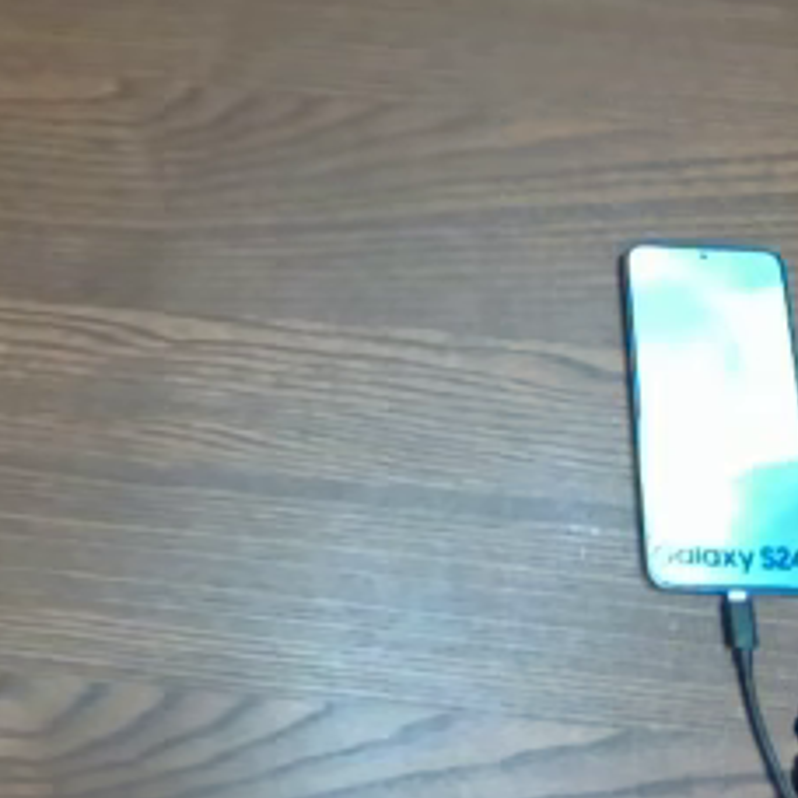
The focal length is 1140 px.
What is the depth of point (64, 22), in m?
0.583
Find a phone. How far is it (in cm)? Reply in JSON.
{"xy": [722, 449], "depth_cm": 49.9}
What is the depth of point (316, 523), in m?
0.487
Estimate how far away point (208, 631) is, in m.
0.468
